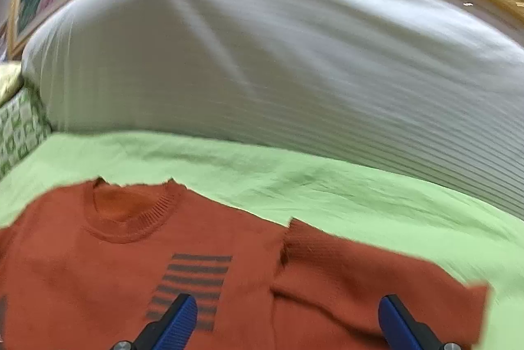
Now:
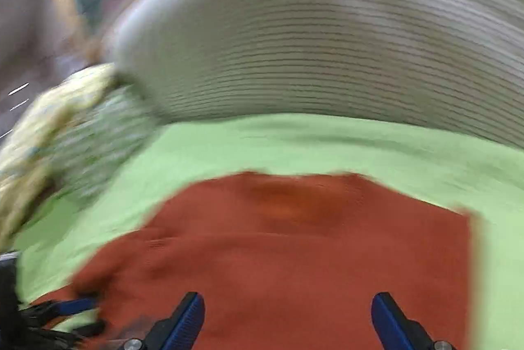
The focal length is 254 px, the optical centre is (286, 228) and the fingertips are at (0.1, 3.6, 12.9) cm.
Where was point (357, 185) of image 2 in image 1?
[173, 193]
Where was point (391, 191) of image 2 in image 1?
[204, 199]
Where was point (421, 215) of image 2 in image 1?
[231, 221]
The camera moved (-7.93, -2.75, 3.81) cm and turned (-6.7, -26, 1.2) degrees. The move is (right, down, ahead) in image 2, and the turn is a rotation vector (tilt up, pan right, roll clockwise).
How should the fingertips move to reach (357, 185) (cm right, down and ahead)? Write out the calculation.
In image 1: (173, 193)
Lens distortion: too large to triangulate
Depth ~ 27.4 cm
Right of the camera ~ 8.0 cm
Down from the camera ~ -4.9 cm
Offset = (right, down, depth) - fingertips = (8.0, -4.9, 27.4) - (0.1, 3.6, 12.9) = (7.9, -8.5, 14.5) cm
Would the fingertips close on that exact spot? no
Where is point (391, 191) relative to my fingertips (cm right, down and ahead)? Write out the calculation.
In image 1: (204, 199)
Lens distortion: too large to triangulate
Depth ~ 26.0 cm
Right of the camera ~ 11.5 cm
Down from the camera ~ -4.1 cm
Offset = (right, down, depth) - fingertips = (11.5, -4.1, 26.0) - (0.1, 3.6, 12.9) = (11.4, -7.7, 13.1) cm
Would the fingertips close on that exact spot? no
